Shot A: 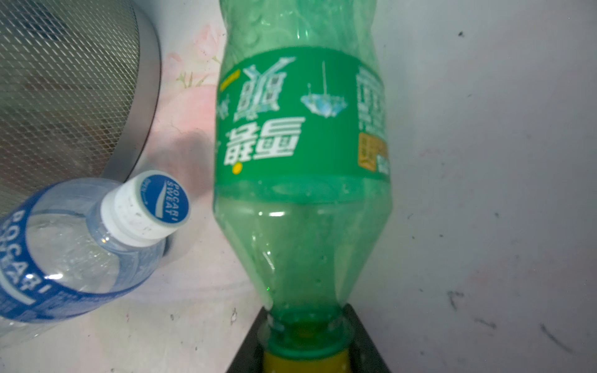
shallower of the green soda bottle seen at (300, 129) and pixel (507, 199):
green soda bottle seen at (300, 129)
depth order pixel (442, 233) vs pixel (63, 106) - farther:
pixel (63, 106)
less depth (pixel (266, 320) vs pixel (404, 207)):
pixel (266, 320)
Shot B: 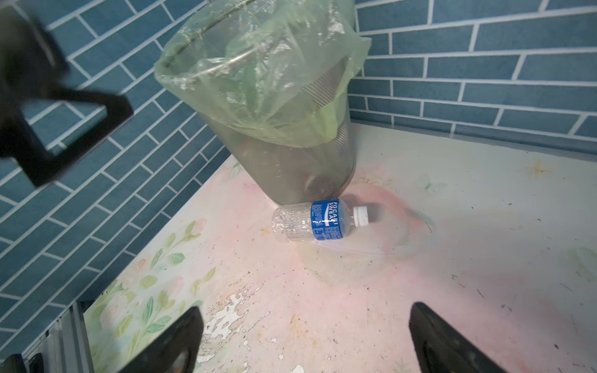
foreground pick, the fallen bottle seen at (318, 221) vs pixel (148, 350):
pixel (148, 350)
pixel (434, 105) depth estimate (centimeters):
41.9
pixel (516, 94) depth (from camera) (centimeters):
33.0
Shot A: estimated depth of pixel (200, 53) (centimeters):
15.9
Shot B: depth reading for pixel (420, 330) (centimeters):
8.2
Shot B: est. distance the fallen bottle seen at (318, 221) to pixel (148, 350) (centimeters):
27.5
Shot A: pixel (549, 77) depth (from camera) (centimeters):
8.6
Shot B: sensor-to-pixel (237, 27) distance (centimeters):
38.3
